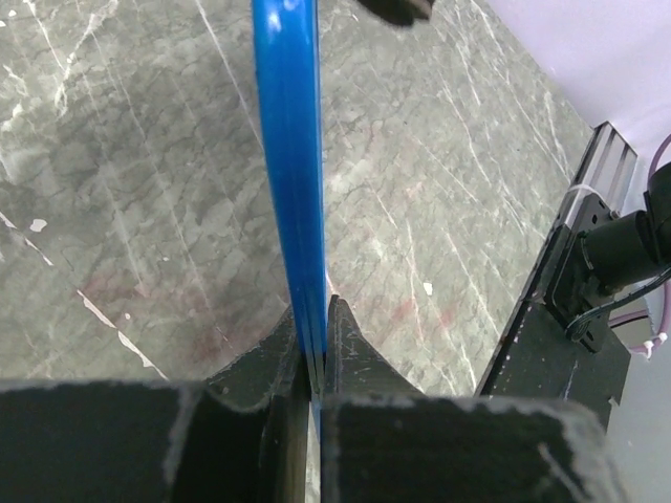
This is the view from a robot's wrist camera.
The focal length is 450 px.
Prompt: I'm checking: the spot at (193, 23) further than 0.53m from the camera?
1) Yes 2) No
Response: 2

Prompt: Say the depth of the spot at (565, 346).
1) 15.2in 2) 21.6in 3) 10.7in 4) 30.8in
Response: 1

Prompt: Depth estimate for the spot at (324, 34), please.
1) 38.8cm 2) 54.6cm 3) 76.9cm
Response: 1

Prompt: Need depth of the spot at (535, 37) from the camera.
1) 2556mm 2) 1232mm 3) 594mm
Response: 3

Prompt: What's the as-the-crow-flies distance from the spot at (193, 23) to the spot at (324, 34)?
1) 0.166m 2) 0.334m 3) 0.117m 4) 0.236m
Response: 3

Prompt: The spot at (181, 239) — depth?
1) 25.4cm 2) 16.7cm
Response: 1

